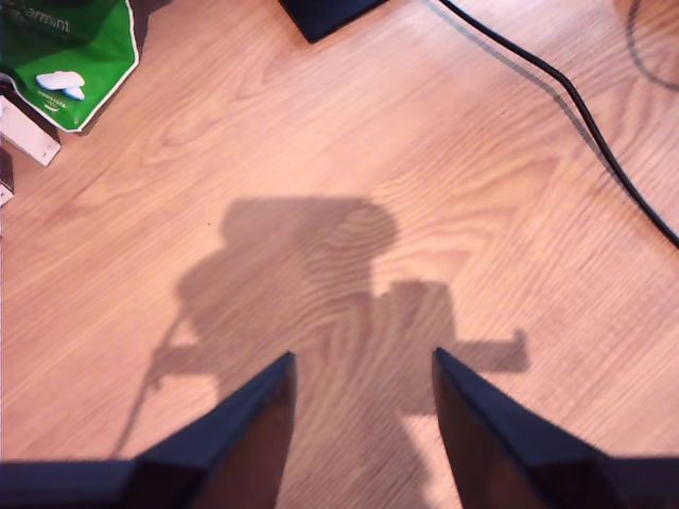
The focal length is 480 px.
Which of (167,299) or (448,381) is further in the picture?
(167,299)

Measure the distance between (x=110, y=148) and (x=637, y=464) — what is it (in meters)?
0.317

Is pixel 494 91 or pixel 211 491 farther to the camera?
pixel 494 91

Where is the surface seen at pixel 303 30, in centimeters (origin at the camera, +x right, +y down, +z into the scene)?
(-3.0, -14.8, 30.4)

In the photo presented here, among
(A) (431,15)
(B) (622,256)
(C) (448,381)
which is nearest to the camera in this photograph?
(C) (448,381)

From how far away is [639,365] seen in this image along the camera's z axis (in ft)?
0.799

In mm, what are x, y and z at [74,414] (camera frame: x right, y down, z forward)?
(-148, 80, 258)

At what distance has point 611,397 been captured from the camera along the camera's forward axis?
24.0 cm

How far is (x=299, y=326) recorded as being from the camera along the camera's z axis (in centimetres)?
26.1

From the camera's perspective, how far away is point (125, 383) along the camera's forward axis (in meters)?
0.260

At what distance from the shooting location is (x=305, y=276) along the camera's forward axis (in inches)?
10.56

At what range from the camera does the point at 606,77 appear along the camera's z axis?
0.286 m

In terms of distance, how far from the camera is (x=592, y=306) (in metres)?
0.252

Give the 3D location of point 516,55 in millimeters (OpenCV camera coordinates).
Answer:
(100, -128, 294)

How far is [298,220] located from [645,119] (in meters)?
0.208

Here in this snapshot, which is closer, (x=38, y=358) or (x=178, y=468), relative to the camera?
(x=178, y=468)

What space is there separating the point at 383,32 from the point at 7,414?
31.1 centimetres

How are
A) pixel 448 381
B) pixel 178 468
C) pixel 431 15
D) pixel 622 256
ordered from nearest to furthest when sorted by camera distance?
1. pixel 178 468
2. pixel 448 381
3. pixel 622 256
4. pixel 431 15

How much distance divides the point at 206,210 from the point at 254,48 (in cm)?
11.3

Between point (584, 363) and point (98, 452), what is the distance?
25.5cm

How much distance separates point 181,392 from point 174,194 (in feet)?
0.379

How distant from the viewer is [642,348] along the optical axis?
0.805 ft

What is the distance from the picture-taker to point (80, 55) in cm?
30.2
